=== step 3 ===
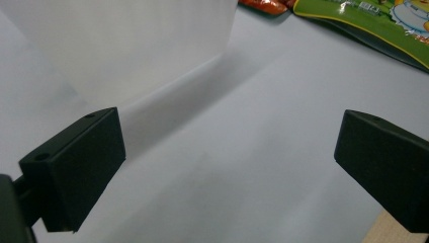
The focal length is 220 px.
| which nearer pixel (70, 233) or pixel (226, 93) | Pixel (70, 233) |
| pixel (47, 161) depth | 55 mm |
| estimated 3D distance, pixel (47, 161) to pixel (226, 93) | 134 mm |
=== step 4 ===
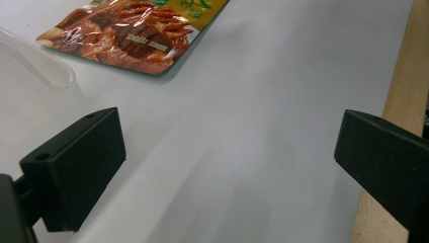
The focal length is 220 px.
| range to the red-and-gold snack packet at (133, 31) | 218 mm |
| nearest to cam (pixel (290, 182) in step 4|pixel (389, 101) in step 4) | Pixel (290, 182) in step 4 |
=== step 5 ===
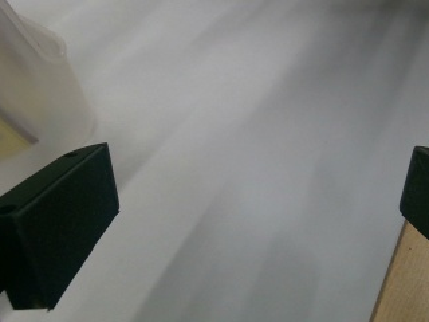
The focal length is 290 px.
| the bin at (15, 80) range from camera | 125 mm |
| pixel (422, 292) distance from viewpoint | 111 mm |
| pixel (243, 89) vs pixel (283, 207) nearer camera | Pixel (283, 207) |
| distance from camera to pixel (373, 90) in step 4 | 171 mm |
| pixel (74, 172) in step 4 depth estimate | 64 mm |
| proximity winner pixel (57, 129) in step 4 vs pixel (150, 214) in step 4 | Pixel (150, 214) in step 4 |
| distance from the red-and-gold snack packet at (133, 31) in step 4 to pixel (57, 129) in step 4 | 114 mm |
